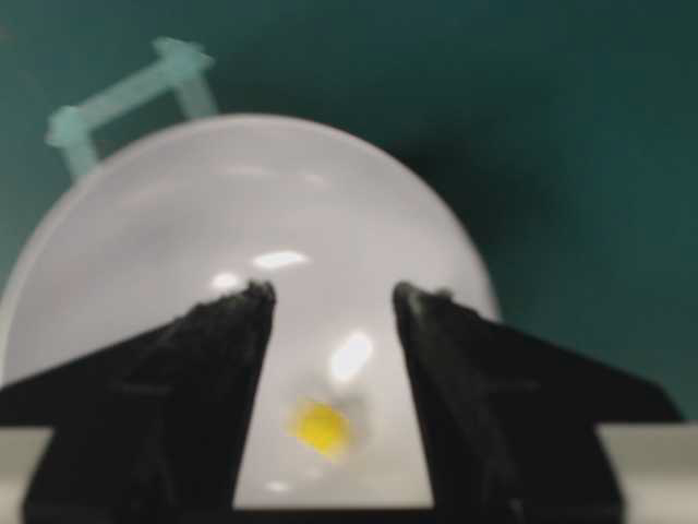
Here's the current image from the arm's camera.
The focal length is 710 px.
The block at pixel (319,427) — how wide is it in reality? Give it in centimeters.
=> 2.4
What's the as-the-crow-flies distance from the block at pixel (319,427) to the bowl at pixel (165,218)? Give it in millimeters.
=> 96
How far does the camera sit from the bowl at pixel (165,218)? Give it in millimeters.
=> 251
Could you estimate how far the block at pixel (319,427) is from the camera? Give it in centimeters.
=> 26.9
